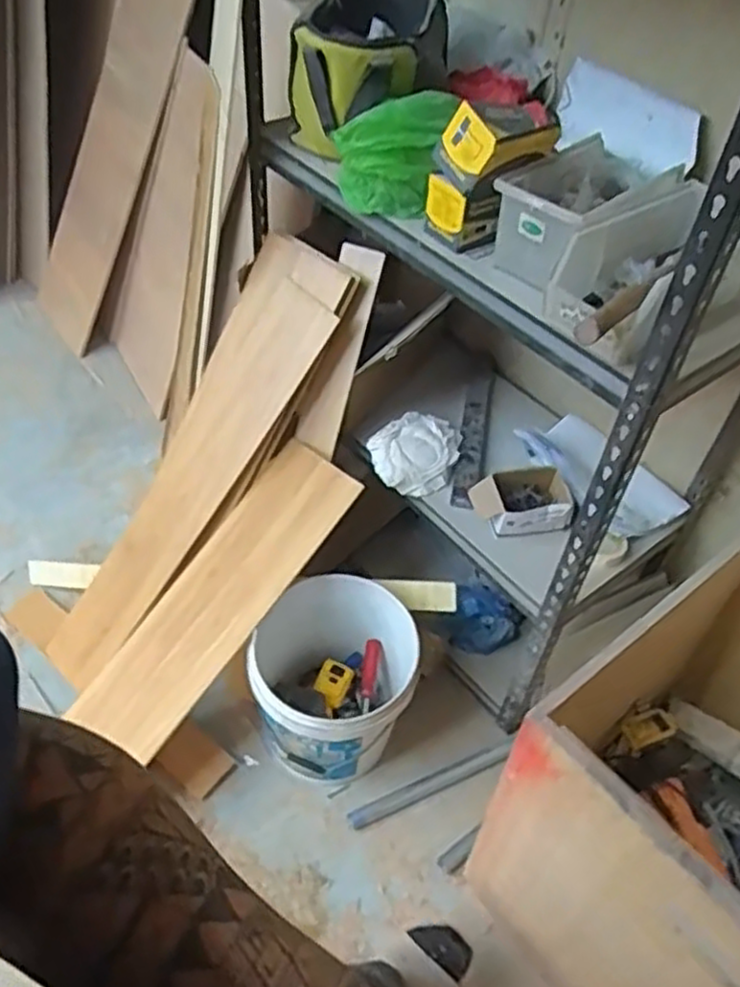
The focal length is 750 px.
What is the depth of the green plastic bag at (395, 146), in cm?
116.0
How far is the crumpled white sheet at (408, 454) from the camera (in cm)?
148.5
